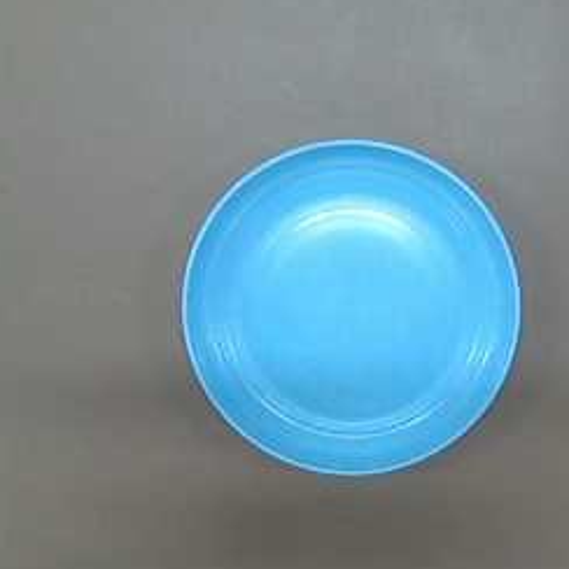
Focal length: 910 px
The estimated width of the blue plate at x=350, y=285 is 19.7cm.
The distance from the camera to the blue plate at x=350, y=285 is 54.3cm.
